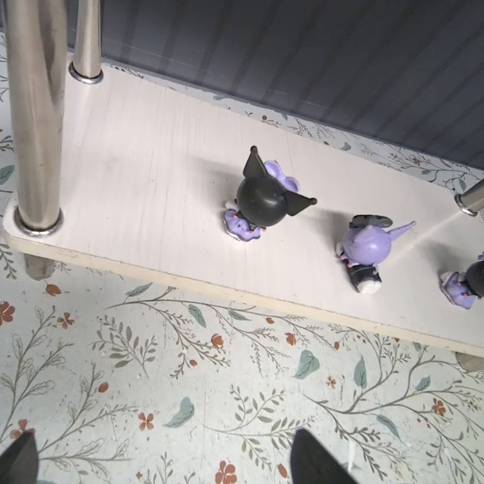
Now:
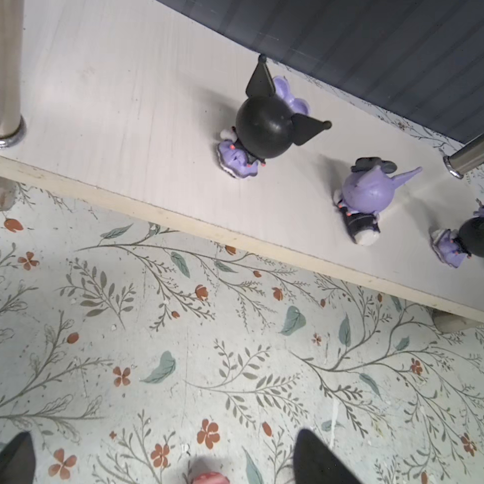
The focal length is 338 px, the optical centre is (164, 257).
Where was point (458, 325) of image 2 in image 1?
[482, 364]
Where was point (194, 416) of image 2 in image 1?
[212, 458]
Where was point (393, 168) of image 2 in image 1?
[389, 223]
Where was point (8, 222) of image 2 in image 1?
[49, 288]
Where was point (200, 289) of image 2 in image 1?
[215, 338]
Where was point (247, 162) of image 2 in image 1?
[250, 229]
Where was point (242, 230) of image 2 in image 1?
[247, 288]
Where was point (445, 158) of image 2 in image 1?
[457, 196]
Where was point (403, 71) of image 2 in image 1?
[413, 110]
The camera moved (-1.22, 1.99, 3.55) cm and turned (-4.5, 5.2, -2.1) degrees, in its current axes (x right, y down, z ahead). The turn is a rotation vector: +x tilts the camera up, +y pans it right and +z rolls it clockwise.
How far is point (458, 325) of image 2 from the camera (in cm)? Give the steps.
Match in image 1: (482, 364)
Lens distortion: small, but non-square pixels can throw off triangulation
Estimated depth: about 35.4 cm
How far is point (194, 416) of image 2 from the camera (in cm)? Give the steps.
Match in image 1: (212, 458)
Lens distortion: small, but non-square pixels can throw off triangulation
Estimated depth: about 22.3 cm
